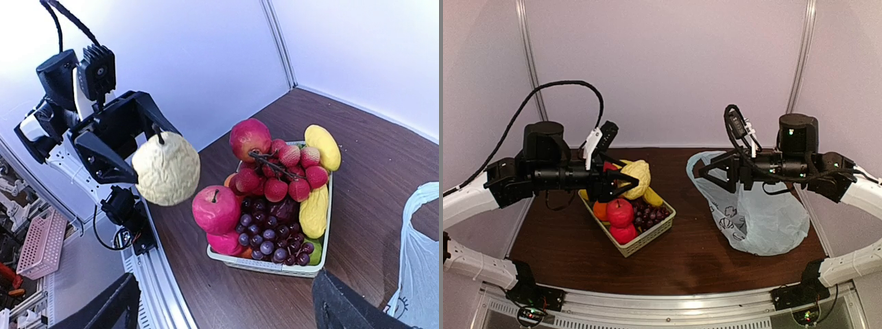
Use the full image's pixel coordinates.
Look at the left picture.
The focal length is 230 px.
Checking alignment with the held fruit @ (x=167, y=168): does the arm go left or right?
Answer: Left
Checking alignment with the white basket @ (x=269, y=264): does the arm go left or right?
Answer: Right
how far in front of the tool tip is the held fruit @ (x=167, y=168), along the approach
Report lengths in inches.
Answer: 4.5 in
